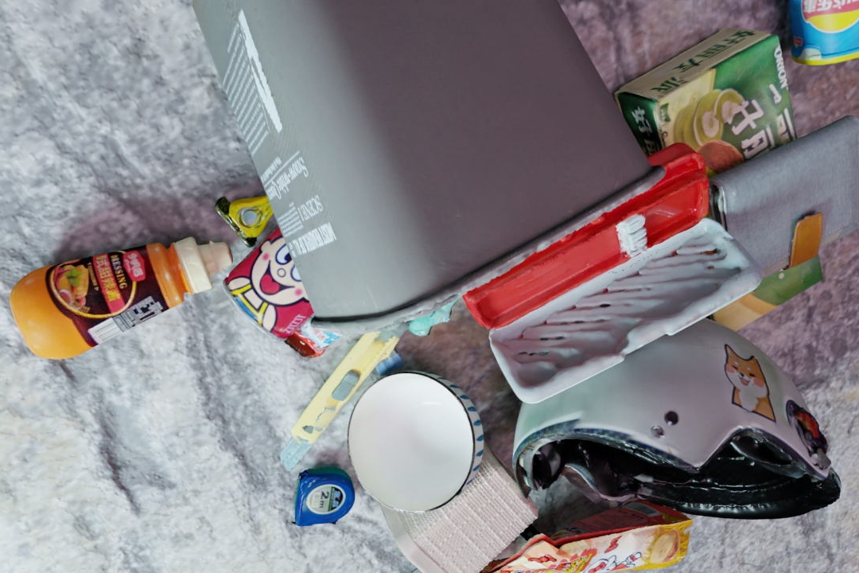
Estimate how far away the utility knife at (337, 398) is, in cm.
62.2
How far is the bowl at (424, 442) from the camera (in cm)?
62.6
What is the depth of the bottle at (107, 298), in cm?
52.6
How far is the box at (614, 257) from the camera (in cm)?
53.4
